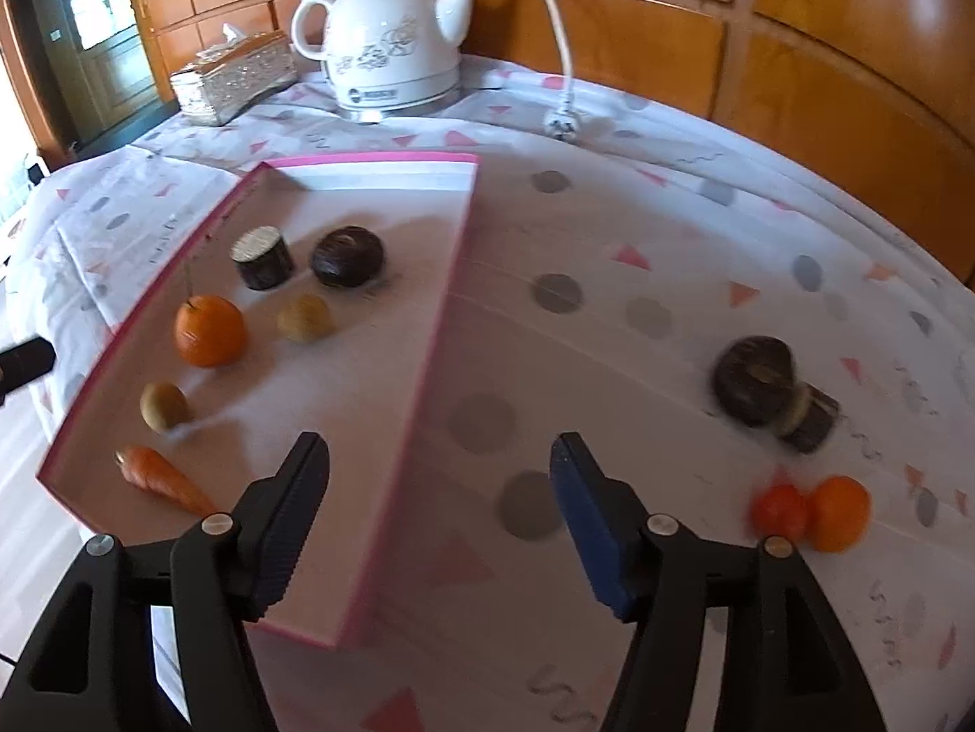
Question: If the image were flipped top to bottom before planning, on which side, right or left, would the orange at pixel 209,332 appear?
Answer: left

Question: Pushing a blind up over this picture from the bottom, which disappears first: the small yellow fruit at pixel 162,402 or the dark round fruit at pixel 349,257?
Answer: the small yellow fruit

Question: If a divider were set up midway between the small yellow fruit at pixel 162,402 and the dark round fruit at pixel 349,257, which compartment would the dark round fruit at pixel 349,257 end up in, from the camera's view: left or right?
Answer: right

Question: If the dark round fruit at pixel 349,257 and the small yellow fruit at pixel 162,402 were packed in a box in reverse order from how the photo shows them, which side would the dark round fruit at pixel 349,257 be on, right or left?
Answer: left

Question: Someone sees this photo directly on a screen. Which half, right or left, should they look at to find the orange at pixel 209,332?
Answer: left

